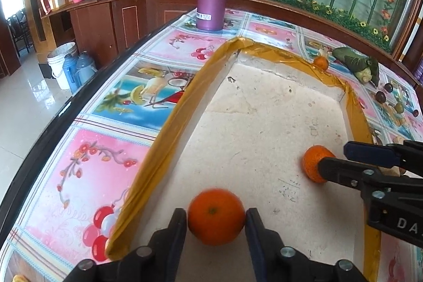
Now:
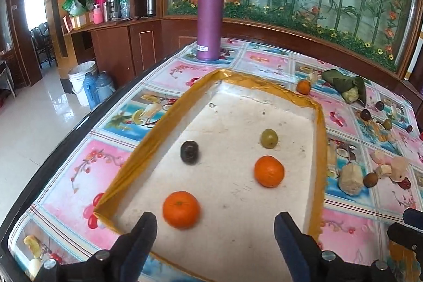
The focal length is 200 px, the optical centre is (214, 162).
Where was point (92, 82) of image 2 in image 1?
[72, 64]
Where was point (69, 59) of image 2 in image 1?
[47, 43]
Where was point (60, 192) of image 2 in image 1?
[45, 208]
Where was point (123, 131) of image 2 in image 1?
[121, 115]
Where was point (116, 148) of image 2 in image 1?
[115, 138]
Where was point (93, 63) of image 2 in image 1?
[73, 44]
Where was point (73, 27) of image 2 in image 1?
[51, 8]
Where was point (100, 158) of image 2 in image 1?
[93, 155]
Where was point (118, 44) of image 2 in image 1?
[99, 22]
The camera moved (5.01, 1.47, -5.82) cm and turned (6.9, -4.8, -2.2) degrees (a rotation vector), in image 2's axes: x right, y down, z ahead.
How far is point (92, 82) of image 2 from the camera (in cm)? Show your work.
Same point in image 1: (72, 64)
Lens distortion: too large to triangulate
Depth by eye ≈ 132.1 cm
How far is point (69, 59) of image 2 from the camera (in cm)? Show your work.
Same point in image 1: (47, 43)
Lens distortion: too large to triangulate
Depth by eye ≈ 145.2 cm
